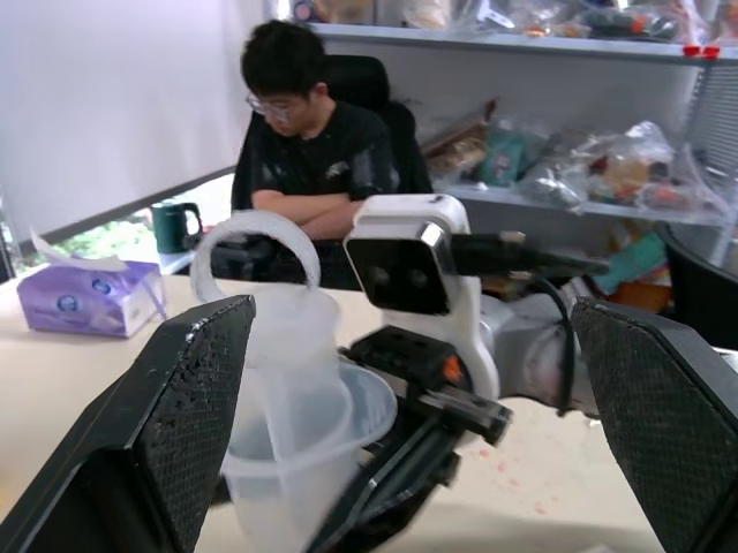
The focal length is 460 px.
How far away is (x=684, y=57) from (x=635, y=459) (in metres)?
1.585

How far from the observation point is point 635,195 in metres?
1.346

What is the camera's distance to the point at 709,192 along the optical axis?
128.9cm

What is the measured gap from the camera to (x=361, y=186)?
3.544ft

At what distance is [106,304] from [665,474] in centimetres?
57.5

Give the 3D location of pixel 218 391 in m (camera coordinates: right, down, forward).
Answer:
(-0.027, 0.020, 0.082)

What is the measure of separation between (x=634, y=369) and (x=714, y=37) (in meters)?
1.667

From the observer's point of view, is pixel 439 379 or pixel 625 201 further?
pixel 625 201

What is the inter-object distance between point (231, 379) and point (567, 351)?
0.708 feet

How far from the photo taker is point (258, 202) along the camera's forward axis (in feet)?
3.815

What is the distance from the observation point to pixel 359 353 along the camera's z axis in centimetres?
19.2

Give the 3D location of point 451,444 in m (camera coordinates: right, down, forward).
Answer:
(0.031, 0.060, 0.168)

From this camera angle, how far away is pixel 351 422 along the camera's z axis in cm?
15.4

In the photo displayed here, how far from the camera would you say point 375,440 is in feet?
0.504

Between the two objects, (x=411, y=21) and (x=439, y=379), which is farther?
(x=411, y=21)

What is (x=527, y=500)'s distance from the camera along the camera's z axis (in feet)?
1.189

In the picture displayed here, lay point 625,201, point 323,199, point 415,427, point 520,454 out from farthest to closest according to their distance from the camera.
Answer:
point 625,201 → point 323,199 → point 520,454 → point 415,427

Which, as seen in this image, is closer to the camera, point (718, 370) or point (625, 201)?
point (718, 370)

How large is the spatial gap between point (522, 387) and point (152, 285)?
1.633ft

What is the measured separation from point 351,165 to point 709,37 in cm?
110.5

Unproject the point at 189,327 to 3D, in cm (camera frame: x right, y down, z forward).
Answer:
(-3.0, 0.8, 7.6)

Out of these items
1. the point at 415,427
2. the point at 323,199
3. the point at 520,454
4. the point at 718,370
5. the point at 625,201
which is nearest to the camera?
the point at 718,370

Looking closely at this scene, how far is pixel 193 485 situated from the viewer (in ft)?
0.233
